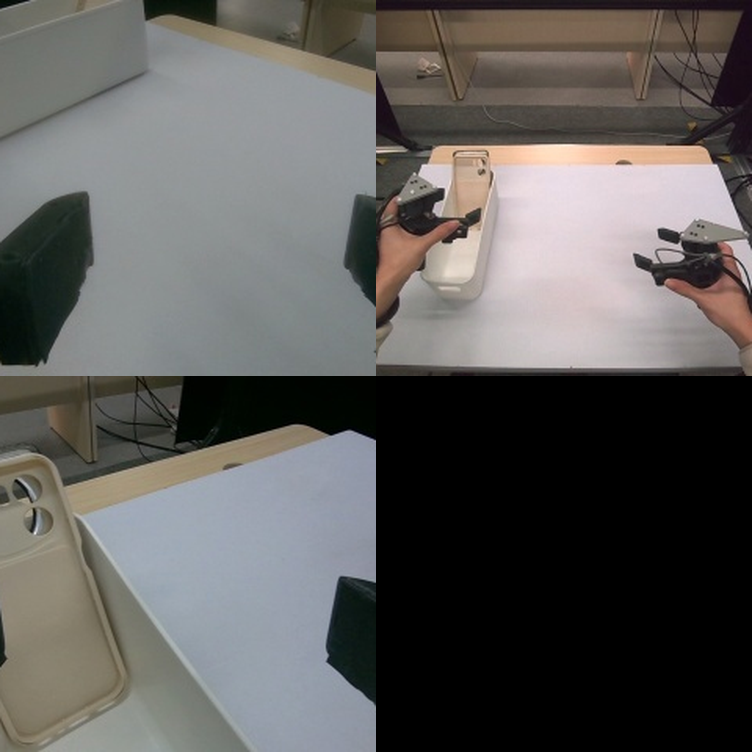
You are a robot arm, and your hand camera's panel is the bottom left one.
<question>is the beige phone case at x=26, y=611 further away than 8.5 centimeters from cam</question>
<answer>Yep</answer>
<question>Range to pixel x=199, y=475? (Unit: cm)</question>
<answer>51.9 centimeters</answer>
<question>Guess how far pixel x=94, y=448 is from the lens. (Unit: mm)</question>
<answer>1720 millimeters</answer>
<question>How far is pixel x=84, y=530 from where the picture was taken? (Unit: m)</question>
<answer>0.223 meters</answer>
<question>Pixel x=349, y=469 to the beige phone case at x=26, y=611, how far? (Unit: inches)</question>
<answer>19.7 inches</answer>
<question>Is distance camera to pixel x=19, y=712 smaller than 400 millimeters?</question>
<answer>Yep</answer>
